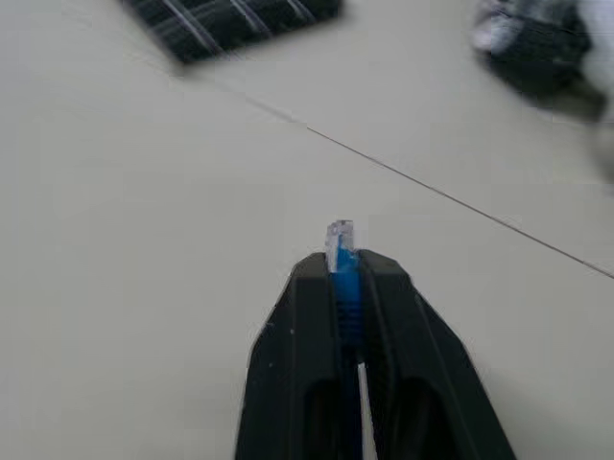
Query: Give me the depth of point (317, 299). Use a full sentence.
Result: From the lens, point (317, 299) is about 7.0 cm away.
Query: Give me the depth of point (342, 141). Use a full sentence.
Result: From the lens, point (342, 141) is about 20.9 cm away.
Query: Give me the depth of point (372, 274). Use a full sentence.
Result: From the lens, point (372, 274) is about 7.7 cm away.
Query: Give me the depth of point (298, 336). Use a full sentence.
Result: From the lens, point (298, 336) is about 6.3 cm away.
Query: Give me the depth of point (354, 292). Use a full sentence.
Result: From the lens, point (354, 292) is about 8.0 cm away.
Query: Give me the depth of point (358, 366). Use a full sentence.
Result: From the lens, point (358, 366) is about 7.6 cm away.
